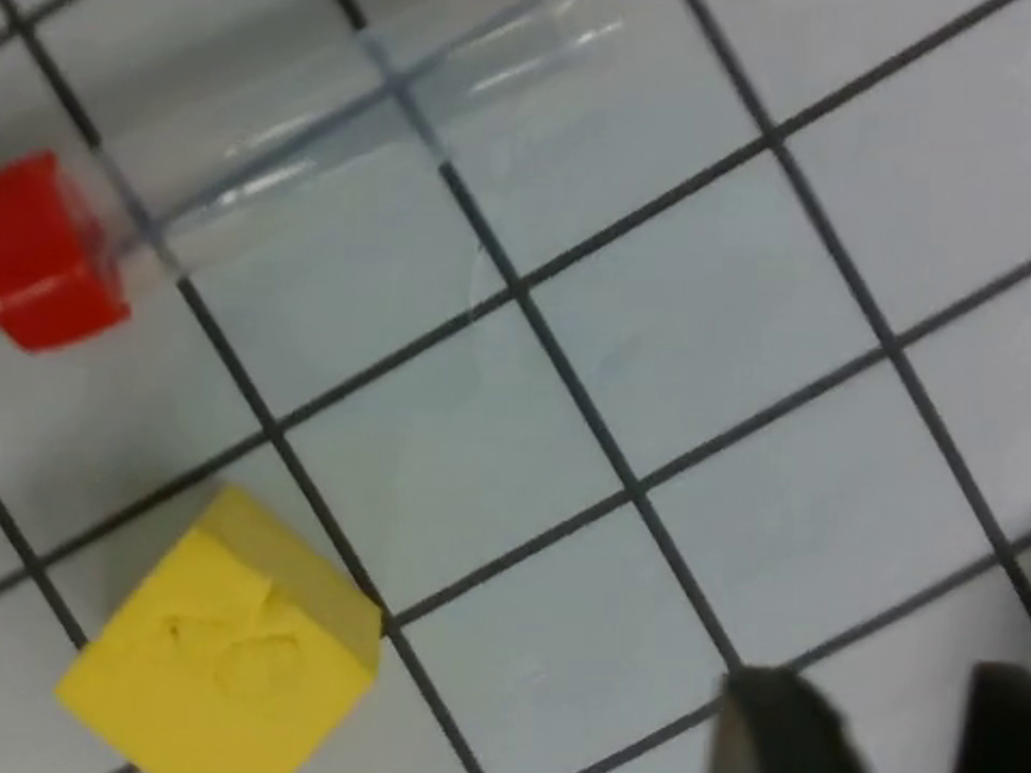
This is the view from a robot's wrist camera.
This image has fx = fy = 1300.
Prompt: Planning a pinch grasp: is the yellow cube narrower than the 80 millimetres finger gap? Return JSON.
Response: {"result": true}

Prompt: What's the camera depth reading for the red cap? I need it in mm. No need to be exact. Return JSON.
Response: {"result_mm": 200}

